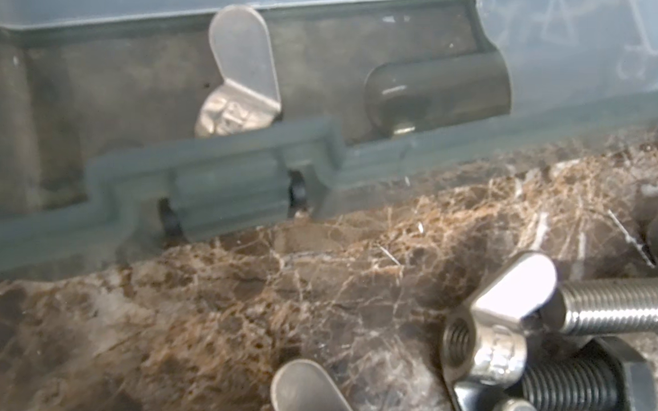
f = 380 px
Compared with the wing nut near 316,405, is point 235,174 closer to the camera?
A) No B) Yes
B)
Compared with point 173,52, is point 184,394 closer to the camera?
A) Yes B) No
A)
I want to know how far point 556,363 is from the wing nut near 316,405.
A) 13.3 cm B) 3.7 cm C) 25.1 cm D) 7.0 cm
D)
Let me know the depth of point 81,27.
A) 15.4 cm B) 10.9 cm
B)
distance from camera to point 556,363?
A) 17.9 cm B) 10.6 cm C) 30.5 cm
B)
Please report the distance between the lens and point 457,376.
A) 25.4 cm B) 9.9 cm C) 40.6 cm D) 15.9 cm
B)
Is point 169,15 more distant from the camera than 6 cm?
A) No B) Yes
B)
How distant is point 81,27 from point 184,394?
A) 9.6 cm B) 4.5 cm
A)
